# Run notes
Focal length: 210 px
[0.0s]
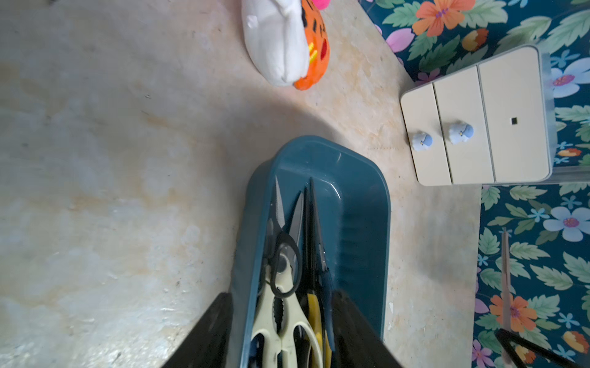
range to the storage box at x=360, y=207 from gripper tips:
0.185 metres
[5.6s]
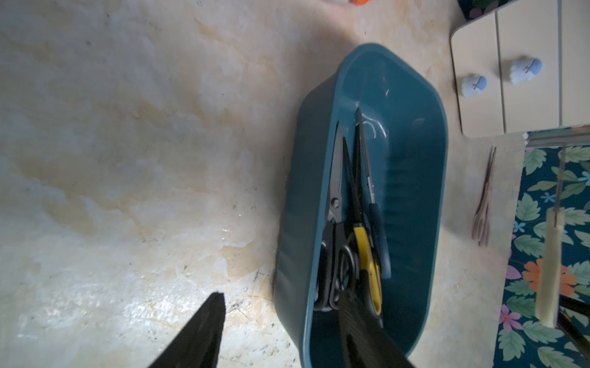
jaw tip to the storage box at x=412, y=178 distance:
0.208 metres
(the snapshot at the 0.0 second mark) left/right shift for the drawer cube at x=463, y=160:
Right: 0.299 metres
